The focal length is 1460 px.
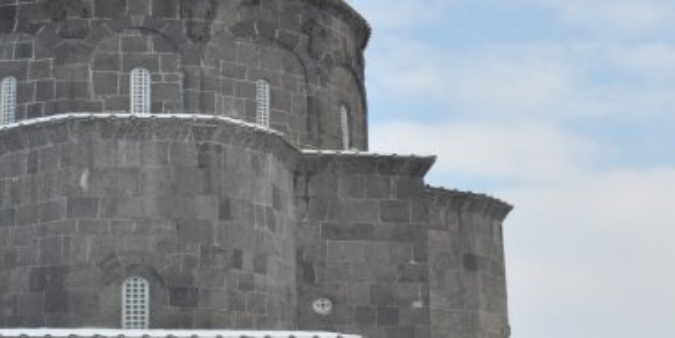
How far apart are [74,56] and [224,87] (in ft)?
10.4

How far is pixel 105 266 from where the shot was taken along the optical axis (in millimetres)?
26180

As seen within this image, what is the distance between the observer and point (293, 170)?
29.6 m

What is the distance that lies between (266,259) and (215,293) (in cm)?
151

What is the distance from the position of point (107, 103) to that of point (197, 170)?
3639 millimetres

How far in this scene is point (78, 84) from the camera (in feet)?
97.8

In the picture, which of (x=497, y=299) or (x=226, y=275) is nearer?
(x=226, y=275)

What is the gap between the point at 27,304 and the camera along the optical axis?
26.1 meters

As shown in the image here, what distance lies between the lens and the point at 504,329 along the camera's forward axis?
1287 inches

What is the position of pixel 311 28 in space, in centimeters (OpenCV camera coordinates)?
(-58, -309, 3200)

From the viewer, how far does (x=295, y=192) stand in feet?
97.4

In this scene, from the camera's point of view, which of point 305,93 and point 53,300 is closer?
point 53,300

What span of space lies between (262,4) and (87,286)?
8.24 metres

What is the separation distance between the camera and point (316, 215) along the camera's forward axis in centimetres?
2971

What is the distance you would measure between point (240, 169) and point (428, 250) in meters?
5.69

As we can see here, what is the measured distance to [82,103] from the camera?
97.1 ft

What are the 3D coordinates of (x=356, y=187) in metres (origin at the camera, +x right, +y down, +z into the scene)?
(0.38, 0.37, 30.06)

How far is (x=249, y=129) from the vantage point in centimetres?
2765

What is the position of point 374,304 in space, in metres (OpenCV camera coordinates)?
(0.74, 2.71, 29.32)

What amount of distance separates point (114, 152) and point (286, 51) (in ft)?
19.8
